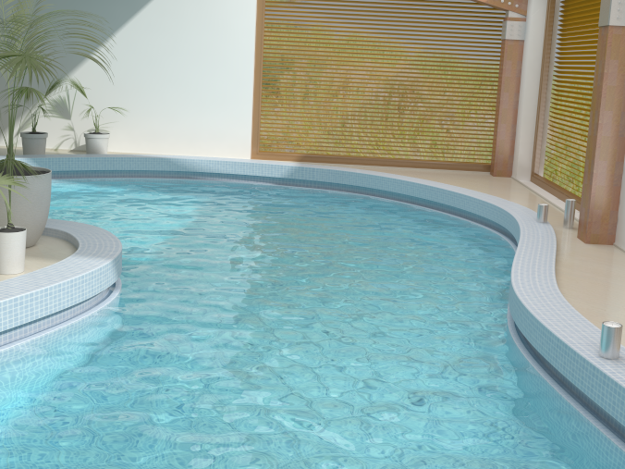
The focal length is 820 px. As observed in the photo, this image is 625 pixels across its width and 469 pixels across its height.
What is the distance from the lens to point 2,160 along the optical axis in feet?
20.9

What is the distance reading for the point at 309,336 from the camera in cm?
596

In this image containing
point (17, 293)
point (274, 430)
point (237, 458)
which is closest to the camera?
point (237, 458)

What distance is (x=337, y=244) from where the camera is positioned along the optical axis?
352 inches

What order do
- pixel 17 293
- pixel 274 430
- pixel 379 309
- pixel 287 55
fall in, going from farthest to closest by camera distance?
pixel 287 55 → pixel 379 309 → pixel 17 293 → pixel 274 430

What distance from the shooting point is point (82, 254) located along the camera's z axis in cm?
657

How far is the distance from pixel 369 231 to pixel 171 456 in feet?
19.3

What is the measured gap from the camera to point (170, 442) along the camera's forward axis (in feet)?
13.9

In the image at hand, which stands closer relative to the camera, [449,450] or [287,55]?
[449,450]

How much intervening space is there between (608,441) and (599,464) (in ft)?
1.02

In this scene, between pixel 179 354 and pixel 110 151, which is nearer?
pixel 179 354

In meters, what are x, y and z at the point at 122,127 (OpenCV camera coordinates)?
(-3.17, -1.79, 13.61)

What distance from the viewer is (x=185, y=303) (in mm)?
6572

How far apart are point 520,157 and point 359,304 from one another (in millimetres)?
6974

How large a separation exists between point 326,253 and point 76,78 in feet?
22.2

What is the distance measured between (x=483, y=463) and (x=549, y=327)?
143 centimetres

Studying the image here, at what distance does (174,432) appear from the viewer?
4363mm

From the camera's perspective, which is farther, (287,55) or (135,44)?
(287,55)

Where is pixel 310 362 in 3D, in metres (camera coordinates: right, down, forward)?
(-0.02, 0.84, 5.46)

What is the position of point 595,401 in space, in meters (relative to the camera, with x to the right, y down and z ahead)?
(1.61, 0.94, 4.69)

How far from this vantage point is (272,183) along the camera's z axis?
42.5 ft

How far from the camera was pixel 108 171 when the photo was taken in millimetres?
12738

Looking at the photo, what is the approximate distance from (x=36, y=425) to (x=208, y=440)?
3.00 feet
